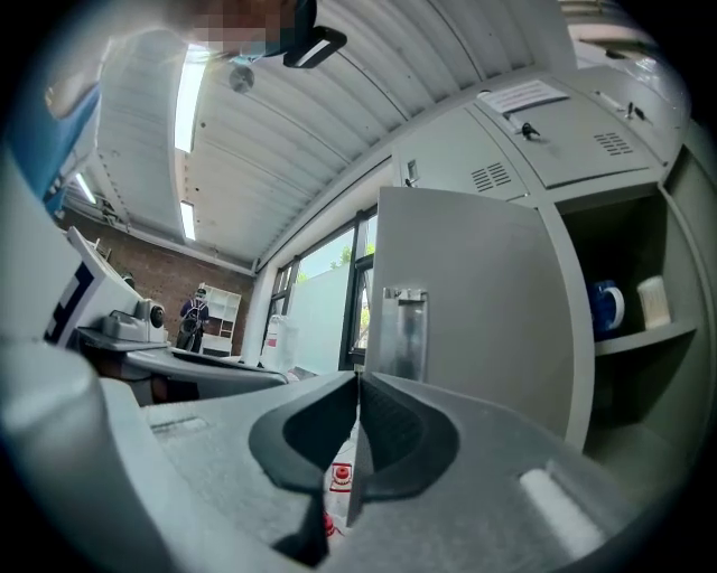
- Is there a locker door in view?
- Yes
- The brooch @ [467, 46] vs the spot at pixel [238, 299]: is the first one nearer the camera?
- Brooch not visible
